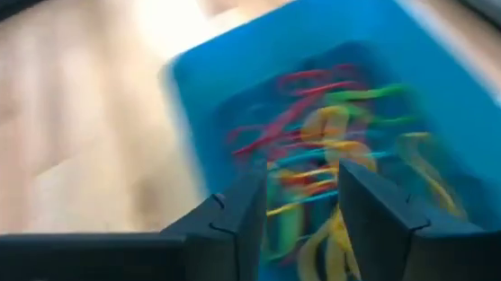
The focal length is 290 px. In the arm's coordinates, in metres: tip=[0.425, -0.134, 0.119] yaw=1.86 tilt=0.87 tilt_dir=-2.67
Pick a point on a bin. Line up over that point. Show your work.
Bin: at (498, 144)
Going straight down, the gripper lands at: (327, 220)
Error right in the image ≈ 0.114 m
Error up in the image ≈ 0.042 m
Image right, in the arm's axes = (cos(yaw), sin(yaw)) = (cos(1.86), sin(1.86)) = (-0.285, 0.958)
Image up, in the arm's axes = (-sin(yaw), cos(yaw)) = (-0.958, -0.285)
Move = error right × image right + error up × image up = 0.114 × (-0.285, 0.958) + 0.042 × (-0.958, -0.285) = (-0.073, 0.097) m
Goal = tip + move = (0.425, -0.134) + (-0.073, 0.097) = (0.352, -0.037) m
Length of the move = √((-0.073)² + 0.097²) = 0.121 m
Already lined up (within 0.02 m)? 0.121 ≥ 0.02, so no
